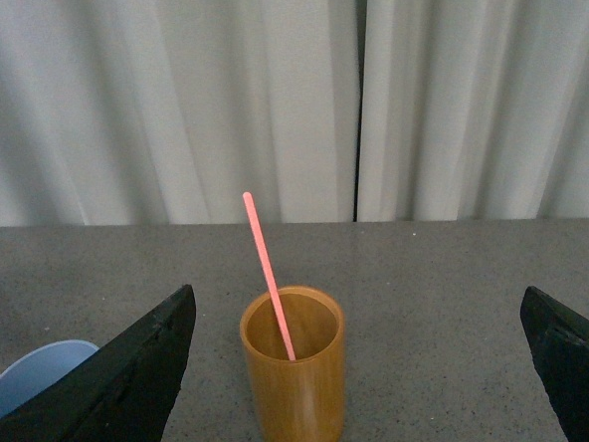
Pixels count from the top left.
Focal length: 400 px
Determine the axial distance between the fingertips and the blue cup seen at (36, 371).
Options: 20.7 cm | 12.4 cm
12.4 cm
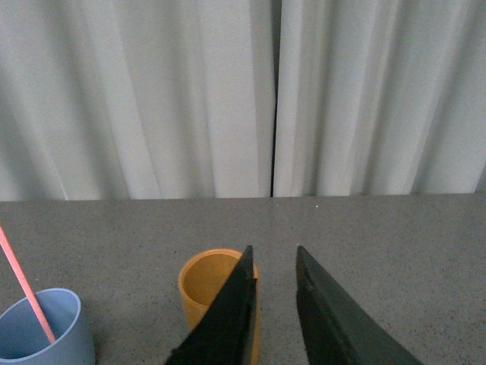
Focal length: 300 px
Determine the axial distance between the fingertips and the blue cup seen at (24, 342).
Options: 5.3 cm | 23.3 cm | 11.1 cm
11.1 cm
